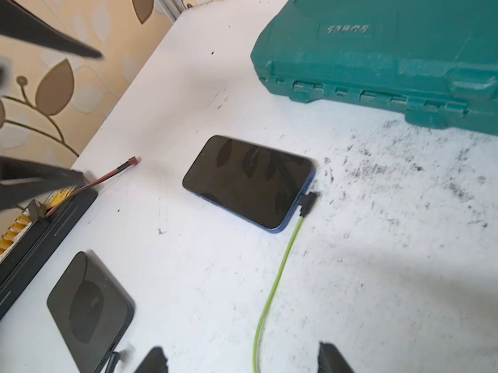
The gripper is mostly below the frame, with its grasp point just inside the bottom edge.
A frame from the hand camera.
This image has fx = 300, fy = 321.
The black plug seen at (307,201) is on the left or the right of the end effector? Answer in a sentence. The black plug seen at (307,201) is positioned to the gripper's right.
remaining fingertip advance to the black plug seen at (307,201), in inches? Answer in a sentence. Only counting the approach direction, the black plug seen at (307,201) is forward of the fingertip plane by 6.3 inches.
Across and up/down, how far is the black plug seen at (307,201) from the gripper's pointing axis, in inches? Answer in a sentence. In gripper coordinates, pointing the fingers straight at the black plug seen at (307,201) calls for a shift of 2.3 inches to the right and 1.2 inches down.
